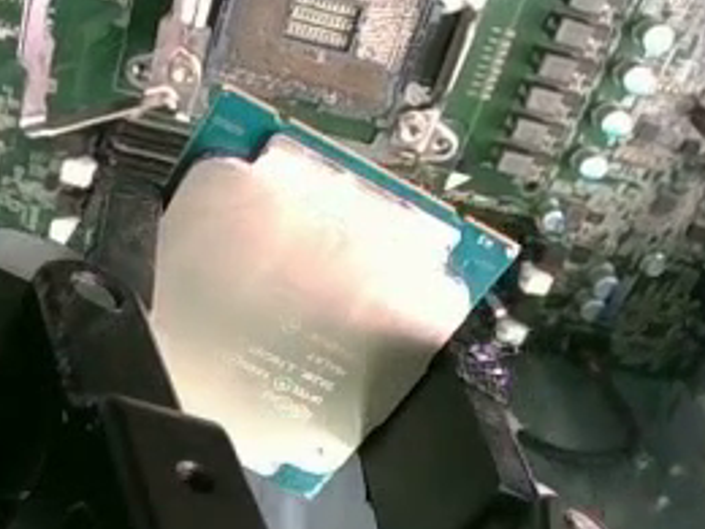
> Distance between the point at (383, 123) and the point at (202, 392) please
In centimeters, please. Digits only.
19.6
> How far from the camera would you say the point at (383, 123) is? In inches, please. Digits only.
13.0
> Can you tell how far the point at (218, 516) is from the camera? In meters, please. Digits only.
0.080
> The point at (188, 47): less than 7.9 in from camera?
no
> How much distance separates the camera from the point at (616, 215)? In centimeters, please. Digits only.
35.8
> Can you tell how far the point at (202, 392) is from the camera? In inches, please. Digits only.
5.7
